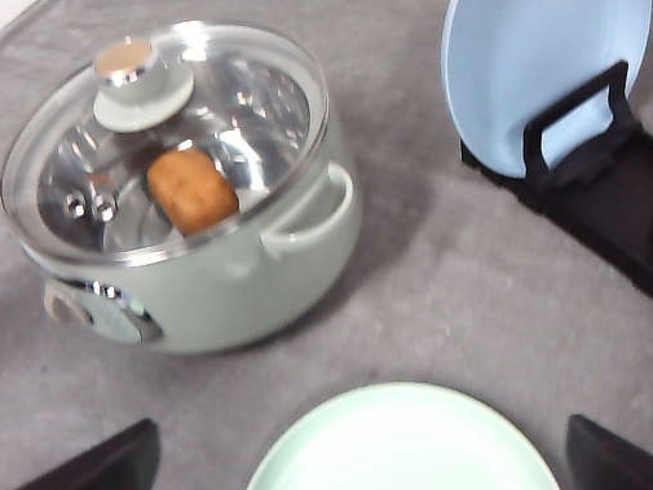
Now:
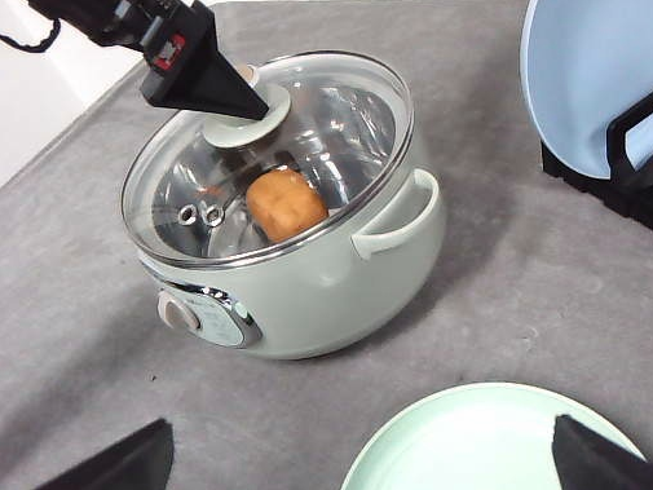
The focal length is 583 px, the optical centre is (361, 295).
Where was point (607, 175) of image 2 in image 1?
[522, 173]
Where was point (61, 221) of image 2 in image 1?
out of view
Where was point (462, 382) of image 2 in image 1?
[373, 380]
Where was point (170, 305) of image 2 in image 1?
[57, 302]
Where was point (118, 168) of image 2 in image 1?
[5, 127]
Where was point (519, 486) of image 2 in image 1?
[424, 489]
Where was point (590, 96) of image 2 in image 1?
[509, 90]
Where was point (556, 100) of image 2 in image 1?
[476, 93]
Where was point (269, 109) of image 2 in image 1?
[169, 89]
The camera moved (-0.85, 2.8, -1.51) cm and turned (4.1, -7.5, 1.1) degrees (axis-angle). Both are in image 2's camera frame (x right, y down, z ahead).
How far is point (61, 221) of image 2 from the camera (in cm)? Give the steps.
In image 1: out of view, so can't triangulate
Depth by eye: about 73.6 cm
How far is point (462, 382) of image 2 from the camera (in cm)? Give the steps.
In image 1: (373, 380)
Lens distortion: small
Without the rotation = (373, 380) rotated by (-4.1, 7.5, -1.1) degrees = (453, 423)
Disparity in y = 423 - 382 = 41 px
Pixels from centre = 423 - 295 = 128 px
Depth = (focal length * move down - pixels from centre * move ahead) / disparity = (583 * 2.8 - 128 * (-1.51)) / 41 = (1632.4 - (-193.28)) / 41 = 1825.68 / 41 = 44.5 cm
